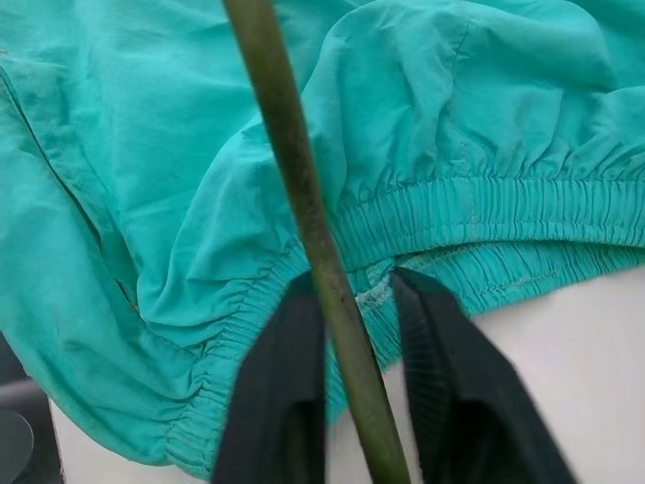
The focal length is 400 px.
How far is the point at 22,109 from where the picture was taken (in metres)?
0.153

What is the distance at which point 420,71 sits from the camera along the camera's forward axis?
128mm

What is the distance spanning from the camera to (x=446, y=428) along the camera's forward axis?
0.064 metres

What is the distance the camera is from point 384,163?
0.127m

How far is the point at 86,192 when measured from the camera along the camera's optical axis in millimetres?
145

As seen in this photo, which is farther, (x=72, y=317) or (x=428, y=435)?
(x=72, y=317)

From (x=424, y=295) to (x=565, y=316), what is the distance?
0.100 m

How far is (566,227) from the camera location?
0.139 metres

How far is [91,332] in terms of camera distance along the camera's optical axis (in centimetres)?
12.0

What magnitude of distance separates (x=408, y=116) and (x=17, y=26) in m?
0.169

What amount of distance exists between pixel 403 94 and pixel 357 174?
0.031 m

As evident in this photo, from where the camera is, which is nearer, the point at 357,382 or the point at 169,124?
the point at 357,382

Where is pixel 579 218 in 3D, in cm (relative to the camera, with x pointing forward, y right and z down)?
(14.0, 9.2, -0.8)

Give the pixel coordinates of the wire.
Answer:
(291, 160)

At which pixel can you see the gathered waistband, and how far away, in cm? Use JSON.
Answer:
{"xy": [484, 208], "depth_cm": 13.5}

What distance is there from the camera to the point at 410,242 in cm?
13.2

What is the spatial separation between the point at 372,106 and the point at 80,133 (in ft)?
0.376

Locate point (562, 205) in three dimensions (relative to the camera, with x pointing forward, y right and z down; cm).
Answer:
(14.0, 8.6, -1.3)

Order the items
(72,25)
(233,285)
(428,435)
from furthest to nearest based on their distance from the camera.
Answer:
1. (72,25)
2. (233,285)
3. (428,435)
